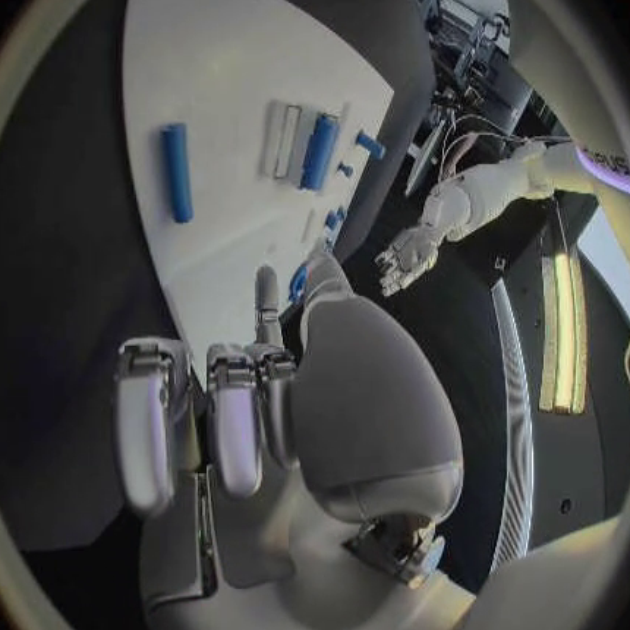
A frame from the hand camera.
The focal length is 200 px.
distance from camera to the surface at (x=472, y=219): 34.4 cm
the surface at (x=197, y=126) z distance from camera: 8.8 cm
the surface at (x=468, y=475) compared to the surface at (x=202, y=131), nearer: the surface at (x=202, y=131)
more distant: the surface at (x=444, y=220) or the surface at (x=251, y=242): the surface at (x=444, y=220)
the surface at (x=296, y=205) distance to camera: 23.5 cm
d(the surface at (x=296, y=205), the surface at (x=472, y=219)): 39.7 cm
